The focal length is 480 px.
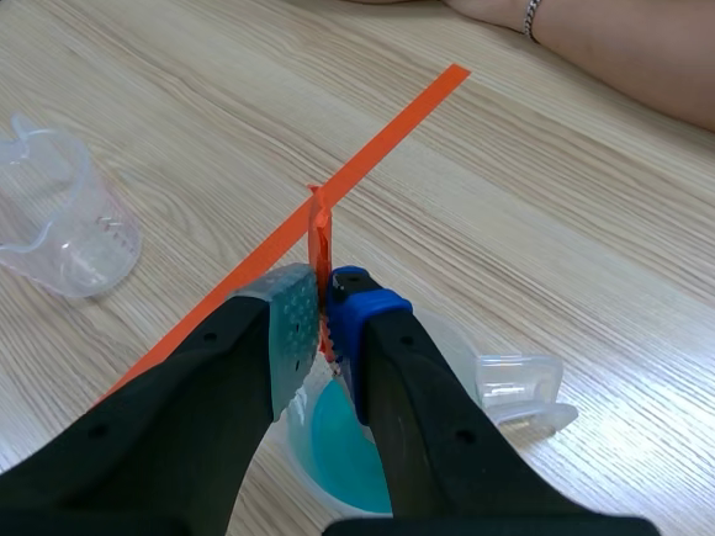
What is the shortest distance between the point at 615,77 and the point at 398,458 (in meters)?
0.38

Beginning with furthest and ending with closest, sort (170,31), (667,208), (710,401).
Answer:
(170,31), (667,208), (710,401)

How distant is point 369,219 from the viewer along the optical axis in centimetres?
35.5

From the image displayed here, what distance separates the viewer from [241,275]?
13.68 inches

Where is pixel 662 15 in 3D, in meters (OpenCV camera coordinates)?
(0.213, -0.177, 0.329)

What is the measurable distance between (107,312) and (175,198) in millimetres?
102

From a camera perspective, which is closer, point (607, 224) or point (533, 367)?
point (533, 367)

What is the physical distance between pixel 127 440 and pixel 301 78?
42.1cm

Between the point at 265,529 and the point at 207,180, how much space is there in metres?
0.26

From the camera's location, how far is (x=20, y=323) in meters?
0.35

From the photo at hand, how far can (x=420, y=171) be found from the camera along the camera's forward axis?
369mm

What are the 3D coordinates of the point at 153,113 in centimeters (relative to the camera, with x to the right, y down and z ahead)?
(-18.5, -14.0, 44.1)

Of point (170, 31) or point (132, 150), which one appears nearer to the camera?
point (132, 150)

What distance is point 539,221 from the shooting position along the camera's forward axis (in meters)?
0.34

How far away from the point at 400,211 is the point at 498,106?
12.7 centimetres

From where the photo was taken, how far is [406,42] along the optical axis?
17.27 inches

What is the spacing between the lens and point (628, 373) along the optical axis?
28.0 cm

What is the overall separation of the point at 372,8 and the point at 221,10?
0.524 feet

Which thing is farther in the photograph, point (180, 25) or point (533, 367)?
point (180, 25)

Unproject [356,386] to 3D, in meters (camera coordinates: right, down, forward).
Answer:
(0.000, 0.027, 0.108)

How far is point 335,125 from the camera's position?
404 mm

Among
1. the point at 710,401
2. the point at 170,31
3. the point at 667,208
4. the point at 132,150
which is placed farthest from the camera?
the point at 170,31

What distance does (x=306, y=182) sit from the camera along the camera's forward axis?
0.38 meters
